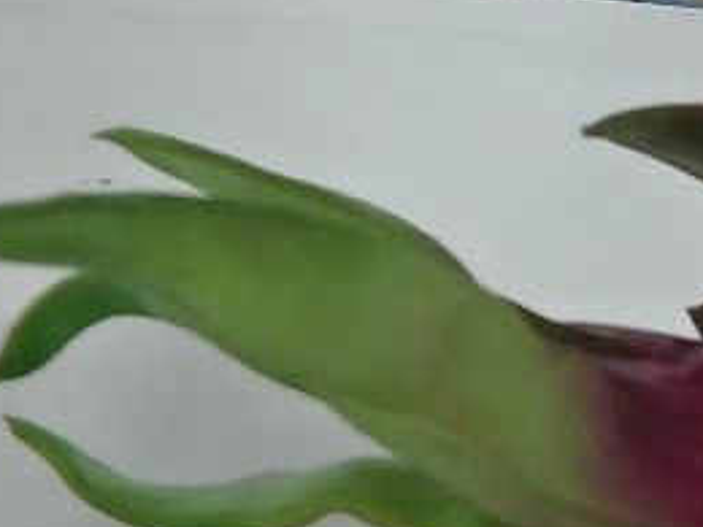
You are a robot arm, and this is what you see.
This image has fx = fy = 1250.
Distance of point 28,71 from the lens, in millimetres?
470 mm
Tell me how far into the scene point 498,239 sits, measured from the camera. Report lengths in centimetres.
39.6 cm
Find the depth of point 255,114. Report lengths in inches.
18.4 in
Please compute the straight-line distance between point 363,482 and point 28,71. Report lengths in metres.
0.319 m
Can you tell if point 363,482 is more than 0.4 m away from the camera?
No
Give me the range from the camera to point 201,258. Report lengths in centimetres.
14.2 cm
